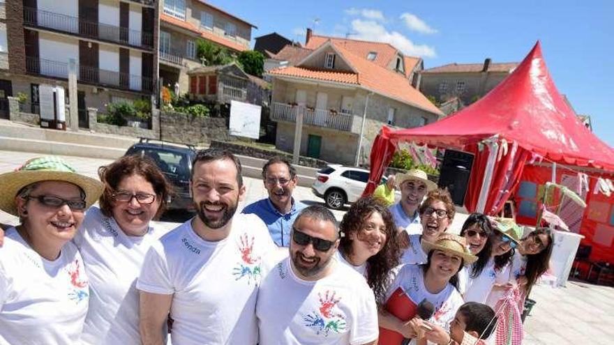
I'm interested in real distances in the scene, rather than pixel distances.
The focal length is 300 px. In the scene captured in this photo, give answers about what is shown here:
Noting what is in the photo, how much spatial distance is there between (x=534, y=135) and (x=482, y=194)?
5.54 feet

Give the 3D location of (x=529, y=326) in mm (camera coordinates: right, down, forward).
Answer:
(3503, 2431, 4762)

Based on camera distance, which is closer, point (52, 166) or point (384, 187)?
point (52, 166)

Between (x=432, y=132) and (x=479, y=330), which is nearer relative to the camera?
(x=479, y=330)

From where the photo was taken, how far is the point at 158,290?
1405 mm

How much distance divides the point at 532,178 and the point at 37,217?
13149 millimetres

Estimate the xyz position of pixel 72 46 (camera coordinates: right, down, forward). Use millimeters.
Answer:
(-16141, -8708, 20828)

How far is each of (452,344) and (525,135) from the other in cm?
522

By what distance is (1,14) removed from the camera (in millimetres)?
19344

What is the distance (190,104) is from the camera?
75.9 feet

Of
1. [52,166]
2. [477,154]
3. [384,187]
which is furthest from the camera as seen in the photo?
[477,154]

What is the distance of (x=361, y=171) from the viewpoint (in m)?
10.6

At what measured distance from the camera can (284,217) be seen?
113 inches

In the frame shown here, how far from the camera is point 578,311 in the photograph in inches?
220

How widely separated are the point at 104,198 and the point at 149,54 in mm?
25250

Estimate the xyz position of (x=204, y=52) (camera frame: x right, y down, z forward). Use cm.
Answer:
(-969, -1137, 2862)

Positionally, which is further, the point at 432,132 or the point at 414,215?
the point at 432,132

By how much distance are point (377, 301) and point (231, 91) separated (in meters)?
23.8

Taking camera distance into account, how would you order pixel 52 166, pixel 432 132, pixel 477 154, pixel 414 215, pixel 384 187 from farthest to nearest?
pixel 432 132, pixel 477 154, pixel 384 187, pixel 414 215, pixel 52 166

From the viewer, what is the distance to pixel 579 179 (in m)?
6.52

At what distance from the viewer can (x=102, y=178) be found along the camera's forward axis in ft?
5.57

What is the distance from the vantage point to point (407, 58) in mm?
37781

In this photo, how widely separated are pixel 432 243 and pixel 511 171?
4.26m
